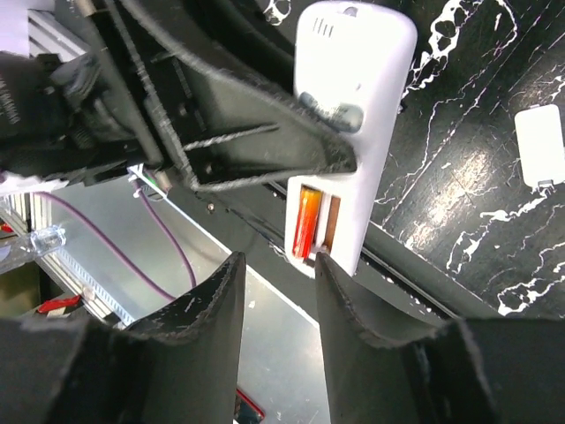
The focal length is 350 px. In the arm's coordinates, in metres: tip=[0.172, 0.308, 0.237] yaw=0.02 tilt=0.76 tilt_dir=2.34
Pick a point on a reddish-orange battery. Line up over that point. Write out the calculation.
Reddish-orange battery: pixel (311, 198)
Spot straight below the gripper: (322, 232)
Error right in the image ~ -0.003 m
Error up in the image ~ 0.019 m
Image right, in the arm's axes = (cos(yaw), sin(yaw)) = (cos(0.02), sin(0.02)) = (1.000, 0.020)
Image up, in the arm's axes = (-sin(yaw), cos(yaw)) = (-0.020, 1.000)
Move = error right * image right + error up * image up = -0.003 * (1.000, 0.020) + 0.019 * (-0.020, 1.000) = (-0.003, 0.019) m
Target = tip + move = (0.172, 0.308) + (-0.003, 0.019) = (0.169, 0.327) m
Length of the move = sqrt((-0.003)**2 + 0.019**2) = 0.019 m
Lined up to begin with (within 0.02 m)? 0.019 < 0.02, so yes
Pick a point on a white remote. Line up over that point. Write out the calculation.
White remote: pixel (356, 46)
Spot straight below the gripper: (322, 232)
Error right in the image ~ 0.024 m
Error up in the image ~ 0.083 m
Image right, in the arm's axes = (cos(yaw), sin(yaw)) = (cos(0.02), sin(0.02)) = (1.000, 0.020)
Image up, in the arm's axes = (-sin(yaw), cos(yaw)) = (-0.020, 1.000)
Move = error right * image right + error up * image up = 0.024 * (1.000, 0.020) + 0.083 * (-0.020, 1.000) = (0.022, 0.083) m
Target = tip + move = (0.172, 0.308) + (0.022, 0.083) = (0.194, 0.391) m
Length of the move = sqrt(0.022**2 + 0.083**2) = 0.086 m
Lined up to begin with (within 0.02 m)? 0.086 >= 0.02, so no
